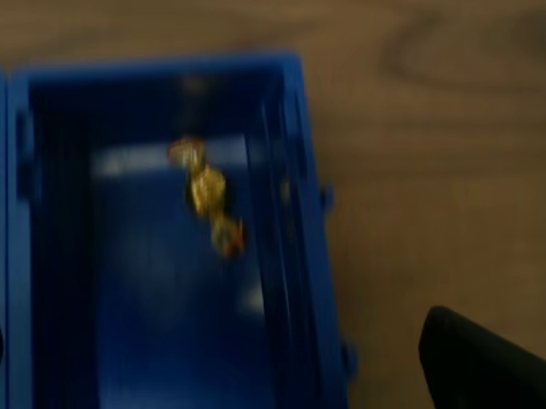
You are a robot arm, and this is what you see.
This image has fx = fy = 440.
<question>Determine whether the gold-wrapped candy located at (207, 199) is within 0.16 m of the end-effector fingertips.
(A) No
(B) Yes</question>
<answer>B</answer>
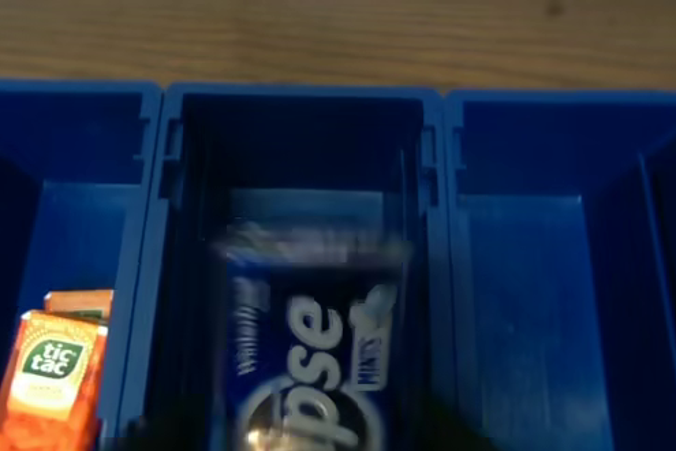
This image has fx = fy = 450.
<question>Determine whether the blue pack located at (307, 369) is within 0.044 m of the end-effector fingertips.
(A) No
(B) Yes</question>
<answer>B</answer>
